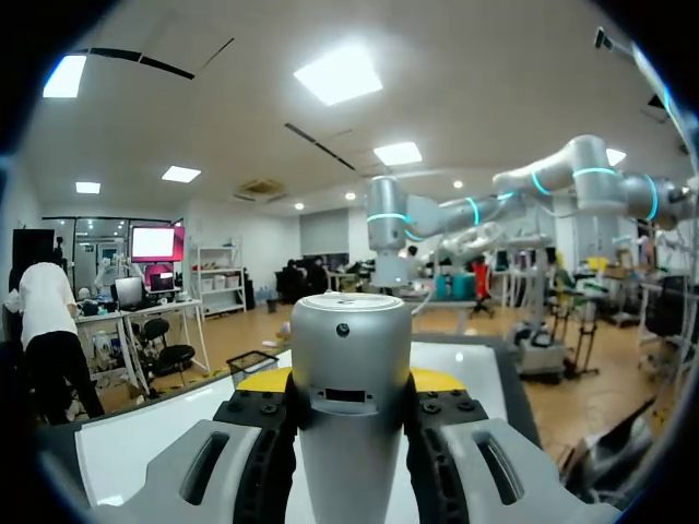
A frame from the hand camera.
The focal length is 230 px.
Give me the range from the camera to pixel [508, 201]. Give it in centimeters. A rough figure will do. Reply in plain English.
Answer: In this image, the depth of pixel [508, 201] is roughly 63 cm.
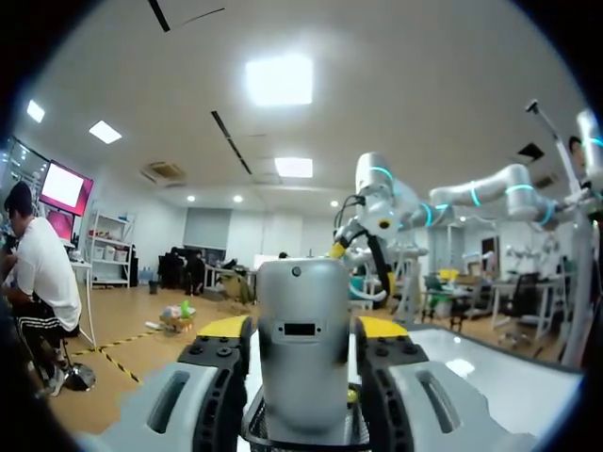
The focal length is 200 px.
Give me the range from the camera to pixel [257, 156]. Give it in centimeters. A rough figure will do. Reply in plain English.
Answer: In this image, the depth of pixel [257, 156] is roughly 300 cm.
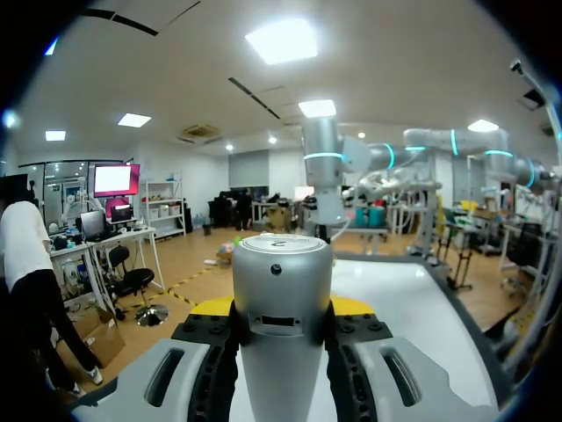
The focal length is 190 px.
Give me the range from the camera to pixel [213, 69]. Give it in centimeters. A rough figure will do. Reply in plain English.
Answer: In this image, the depth of pixel [213, 69] is roughly 161 cm.
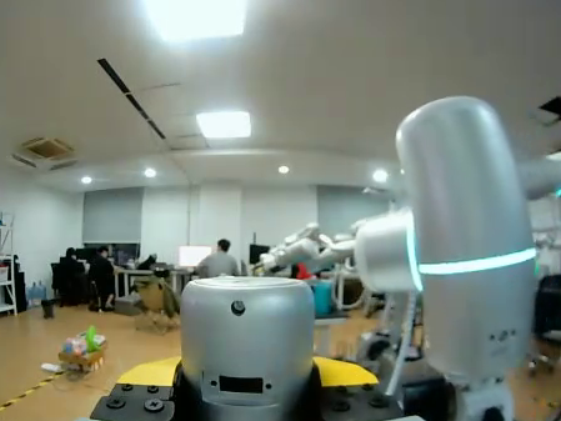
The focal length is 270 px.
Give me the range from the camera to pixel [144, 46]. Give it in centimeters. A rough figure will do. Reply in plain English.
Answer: In this image, the depth of pixel [144, 46] is roughly 157 cm.
